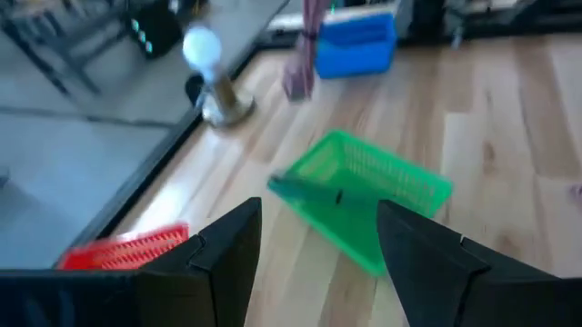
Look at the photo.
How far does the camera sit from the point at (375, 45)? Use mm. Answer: It's about 493 millimetres away.
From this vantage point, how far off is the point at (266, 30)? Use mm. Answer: It's roughly 752 millimetres from the lens.
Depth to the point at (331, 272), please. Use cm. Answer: Maybe 30 centimetres.
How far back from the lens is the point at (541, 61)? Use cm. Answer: I'd estimate 44 centimetres.
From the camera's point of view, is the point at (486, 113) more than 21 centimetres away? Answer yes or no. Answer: Yes.
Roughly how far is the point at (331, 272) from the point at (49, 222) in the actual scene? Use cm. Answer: Estimated: 225 centimetres.
